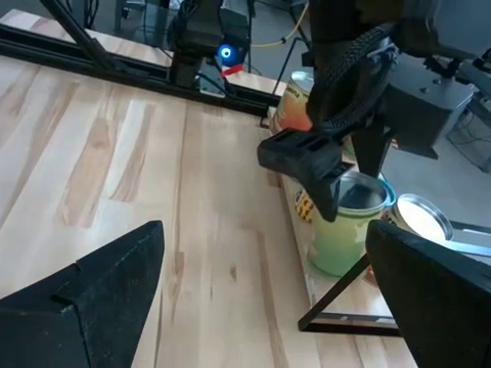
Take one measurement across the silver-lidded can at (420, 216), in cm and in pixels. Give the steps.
Real size ≈ 7.2 cm
Endpoints: (394, 204), (452, 232)
Apparent size = √((452 - 394)² + (232 - 204)²) = 64 px
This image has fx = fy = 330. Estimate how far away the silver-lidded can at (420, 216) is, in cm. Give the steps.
Depth = focal length × real size / apparent size = 330 × 7.2 / 64 = 37.1 cm
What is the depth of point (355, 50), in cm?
22.5
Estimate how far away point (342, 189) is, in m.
0.33
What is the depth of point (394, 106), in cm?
24.7
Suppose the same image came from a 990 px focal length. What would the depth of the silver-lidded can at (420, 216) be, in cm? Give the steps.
Depth = focal length × real size / apparent size = 990 × 7.2 / 64 = 111.4 cm
